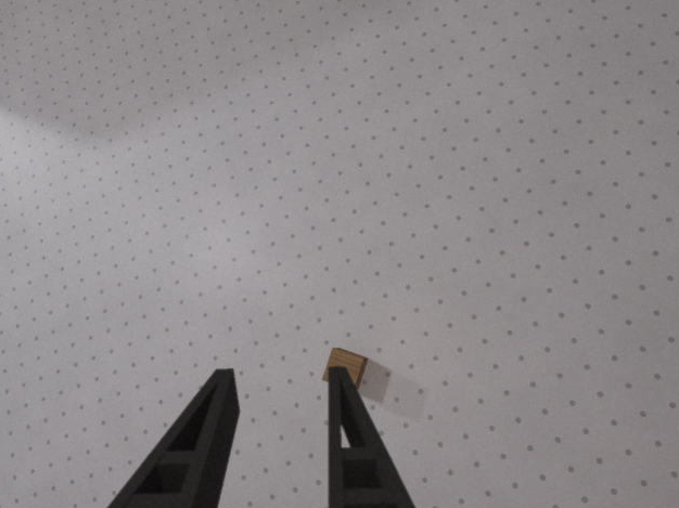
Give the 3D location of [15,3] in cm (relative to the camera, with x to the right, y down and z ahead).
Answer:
(-37.4, -29.0, 48.1)

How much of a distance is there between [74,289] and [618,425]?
0.438m

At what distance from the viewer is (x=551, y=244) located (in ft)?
0.982

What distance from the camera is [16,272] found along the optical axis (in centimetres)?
39.6

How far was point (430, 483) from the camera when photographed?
28.3cm

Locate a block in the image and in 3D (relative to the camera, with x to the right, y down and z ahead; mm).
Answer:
(349, 361), at (7, 74, 289)

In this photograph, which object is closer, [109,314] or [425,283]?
[425,283]

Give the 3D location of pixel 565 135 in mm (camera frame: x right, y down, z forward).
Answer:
(169, -88, 314)

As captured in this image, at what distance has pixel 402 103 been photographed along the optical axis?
34.8cm

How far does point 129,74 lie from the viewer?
0.420 m

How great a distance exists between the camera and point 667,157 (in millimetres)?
295

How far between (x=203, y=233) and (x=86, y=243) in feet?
0.391

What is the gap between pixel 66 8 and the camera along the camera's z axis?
0.461m

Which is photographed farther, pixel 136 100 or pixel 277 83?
pixel 136 100

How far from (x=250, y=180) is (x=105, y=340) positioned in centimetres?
18.6

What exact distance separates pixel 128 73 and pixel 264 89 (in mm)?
153

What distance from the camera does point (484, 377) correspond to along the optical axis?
29.0 cm

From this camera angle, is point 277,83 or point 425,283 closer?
point 425,283
